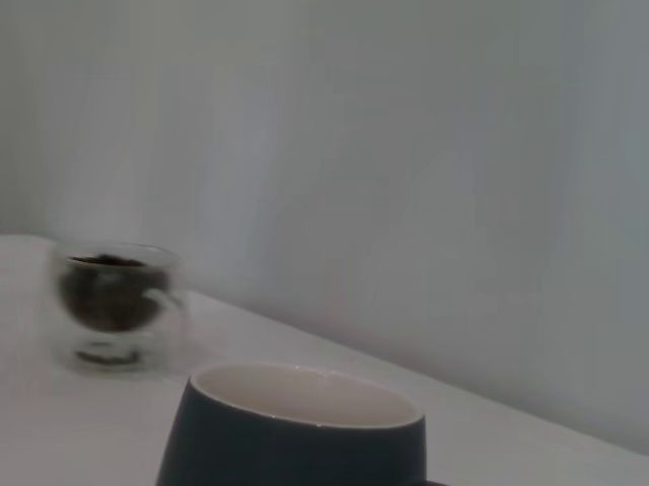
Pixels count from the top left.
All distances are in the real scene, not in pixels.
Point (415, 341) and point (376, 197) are thirteen centimetres apart.
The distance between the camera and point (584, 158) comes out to forty-four centimetres.
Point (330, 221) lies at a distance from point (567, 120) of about twenty-two centimetres.
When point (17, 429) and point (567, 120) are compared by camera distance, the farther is point (567, 120).
